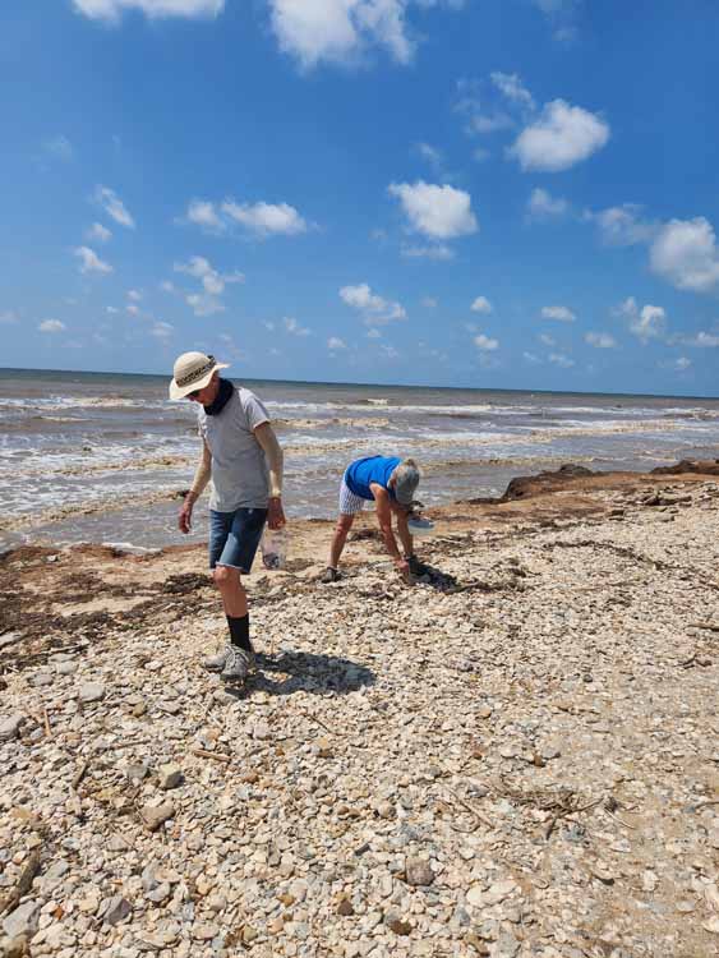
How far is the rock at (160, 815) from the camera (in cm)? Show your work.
Edges: (141, 821), (174, 810)
Real size ≈ 18.5 cm
Apparent size = √((174 − 141)² + (821 − 810)²) = 35 px
Focal length ≈ 570 px
Distance from the camera = focal length × real size / apparent size = 570 × 18.5 / 35 = 301.3 cm
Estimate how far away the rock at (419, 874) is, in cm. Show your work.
Edges: (404, 873), (434, 873)
Real size ≈ 14.2 cm
Apparent size = 434 − 404 = 30 px
Distance from the camera = focal length × real size / apparent size = 570 × 14.2 / 30 = 269.8 cm
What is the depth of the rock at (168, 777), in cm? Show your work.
Edges: (170, 763), (170, 790)
Real size ≈ 15.2 cm
Apparent size = 790 − 763 = 27 px
Distance from the camera = focal length × real size / apparent size = 570 × 15.2 / 27 = 320.9 cm
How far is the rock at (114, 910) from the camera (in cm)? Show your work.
Edges: (126, 898), (106, 924)
Real size ≈ 14.7 cm
Apparent size = √((126 − 106)² + (924 − 898)²) = 33 px
Distance from the camera = focal length × real size / apparent size = 570 × 14.7 / 33 = 253.9 cm
